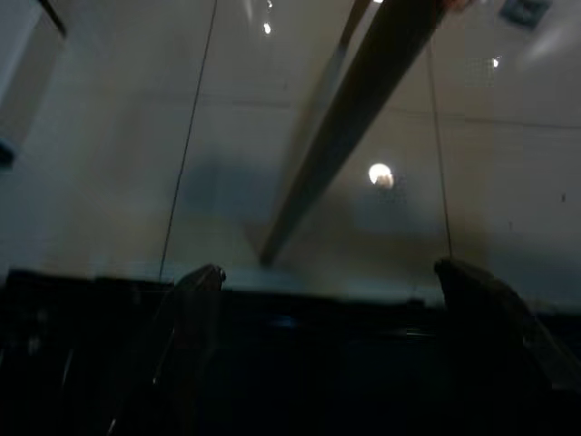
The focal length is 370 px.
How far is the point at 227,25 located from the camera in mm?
997

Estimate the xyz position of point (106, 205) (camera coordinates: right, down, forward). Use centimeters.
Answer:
(-42.9, -2.7, 83.6)

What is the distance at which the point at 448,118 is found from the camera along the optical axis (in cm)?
92.7

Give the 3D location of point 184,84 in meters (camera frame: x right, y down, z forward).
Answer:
(-0.283, -0.337, 0.938)

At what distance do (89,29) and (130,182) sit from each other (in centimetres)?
46.6

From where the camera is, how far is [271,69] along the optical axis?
0.955 meters

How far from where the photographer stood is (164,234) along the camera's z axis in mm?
817

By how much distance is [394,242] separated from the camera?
0.830 meters

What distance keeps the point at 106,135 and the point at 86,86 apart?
160mm

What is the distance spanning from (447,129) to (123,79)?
32.30 inches

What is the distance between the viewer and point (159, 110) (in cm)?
91.5

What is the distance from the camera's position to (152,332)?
7.6 cm

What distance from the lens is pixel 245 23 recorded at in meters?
1.002

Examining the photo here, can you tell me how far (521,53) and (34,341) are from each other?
50.85 inches

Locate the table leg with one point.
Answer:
(344, 127)
